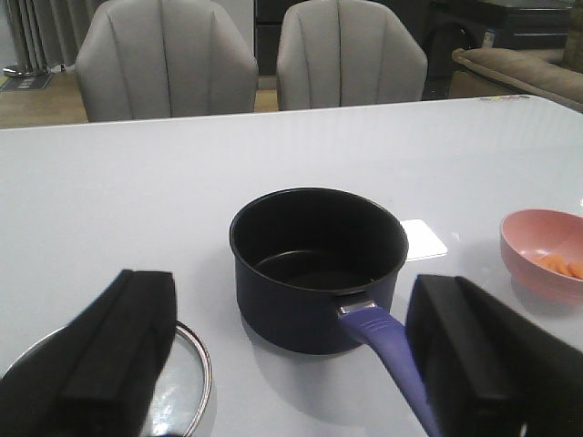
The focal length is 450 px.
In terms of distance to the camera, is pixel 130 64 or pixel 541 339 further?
pixel 130 64

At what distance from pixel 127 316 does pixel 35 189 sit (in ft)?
2.148

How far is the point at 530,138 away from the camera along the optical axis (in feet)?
2.899

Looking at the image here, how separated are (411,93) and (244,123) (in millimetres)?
711

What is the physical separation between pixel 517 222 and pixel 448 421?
0.500 metres

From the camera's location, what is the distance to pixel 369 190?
68.2 cm

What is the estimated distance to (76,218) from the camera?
58.8 centimetres

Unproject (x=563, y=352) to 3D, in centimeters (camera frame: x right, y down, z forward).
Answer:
(4.4, 2.5, 7.3)

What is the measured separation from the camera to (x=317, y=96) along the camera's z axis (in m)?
1.418

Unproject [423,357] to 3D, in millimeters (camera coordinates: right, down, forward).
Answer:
(28, 34, 97)

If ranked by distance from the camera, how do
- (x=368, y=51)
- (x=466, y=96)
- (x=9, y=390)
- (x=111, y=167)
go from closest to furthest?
(x=9, y=390) < (x=111, y=167) < (x=368, y=51) < (x=466, y=96)

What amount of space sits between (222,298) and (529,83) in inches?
60.87

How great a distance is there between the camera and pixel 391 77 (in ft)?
4.639

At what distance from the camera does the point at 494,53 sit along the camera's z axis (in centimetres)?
178.8

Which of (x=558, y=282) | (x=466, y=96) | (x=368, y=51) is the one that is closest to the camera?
(x=558, y=282)

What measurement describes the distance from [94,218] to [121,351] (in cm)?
56.0

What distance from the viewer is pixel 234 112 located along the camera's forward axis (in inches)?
52.66

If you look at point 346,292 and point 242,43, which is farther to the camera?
point 242,43

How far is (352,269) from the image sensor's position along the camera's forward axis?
0.504 metres

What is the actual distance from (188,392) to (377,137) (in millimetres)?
619

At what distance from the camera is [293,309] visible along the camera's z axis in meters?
0.373

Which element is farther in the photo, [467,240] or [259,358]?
[467,240]

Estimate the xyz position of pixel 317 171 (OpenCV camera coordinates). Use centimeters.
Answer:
(4.1, -4.4, 72.9)
